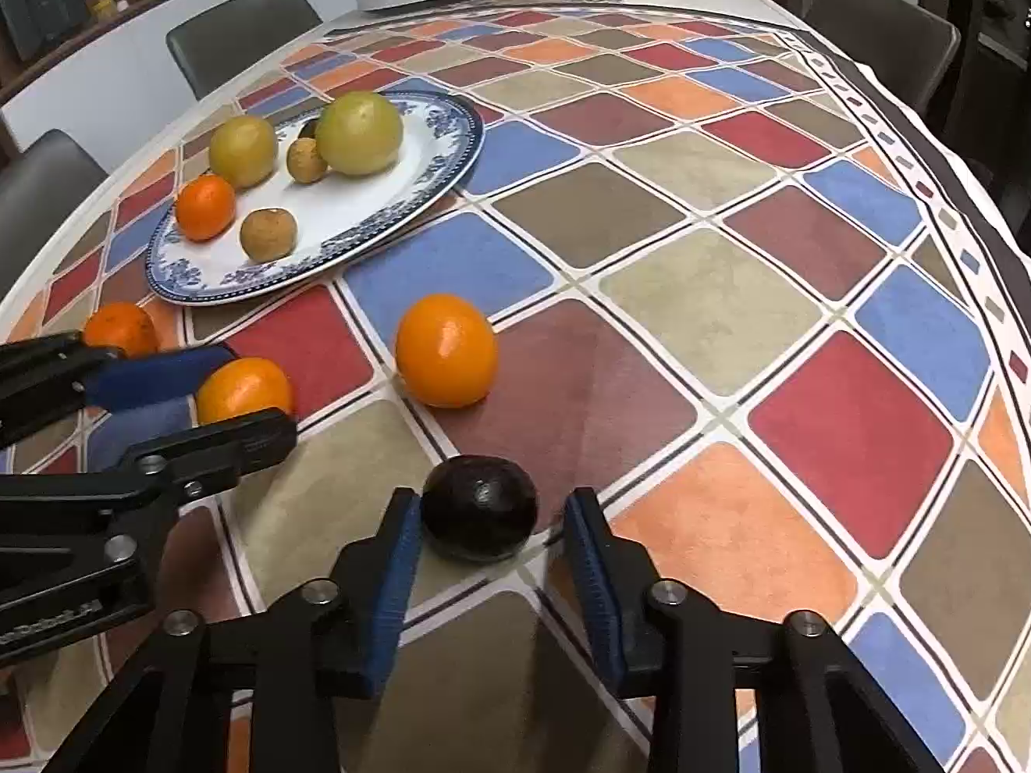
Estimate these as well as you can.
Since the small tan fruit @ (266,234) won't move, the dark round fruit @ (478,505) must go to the left in the image to meet it.
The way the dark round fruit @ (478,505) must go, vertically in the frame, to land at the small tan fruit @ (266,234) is up.
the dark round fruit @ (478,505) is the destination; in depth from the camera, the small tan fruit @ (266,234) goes closer
